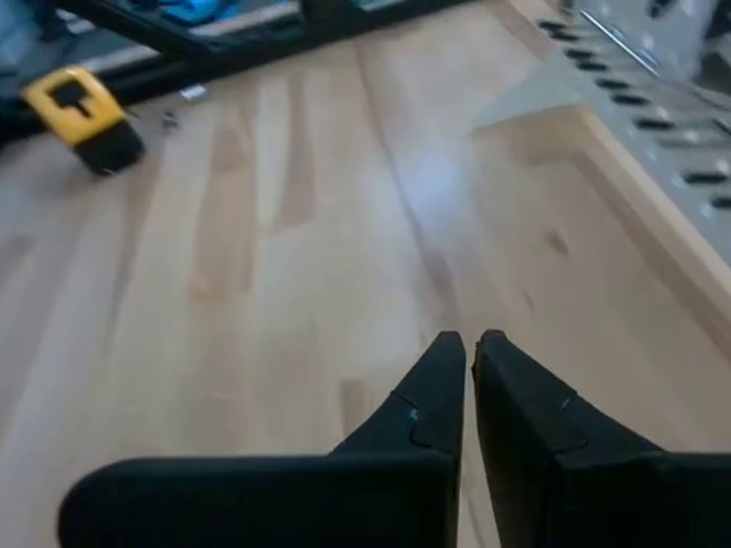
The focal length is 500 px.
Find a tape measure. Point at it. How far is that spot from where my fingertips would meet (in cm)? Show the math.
Where the fingertips would meet: at (488, 356), depth ≈ 10.9 cm
Tape measure: at (79, 111), depth ≈ 38.8 cm
Ahead = object depth - fingertip depth = 38.8 - 10.9 = 27.9 cm
Right of the fingertips ≈ -29.5 cm
Down from the fingertips ≈ -14.5 cm
Total distance = sqrt(ahead^2 + right^2 + down^2) = sqrt(27.9^2 + (-29.5)^2 + (-14.5)^2) = 43.1 cm
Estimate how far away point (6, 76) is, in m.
0.515
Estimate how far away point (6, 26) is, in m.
0.539
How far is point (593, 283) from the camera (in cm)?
24.7
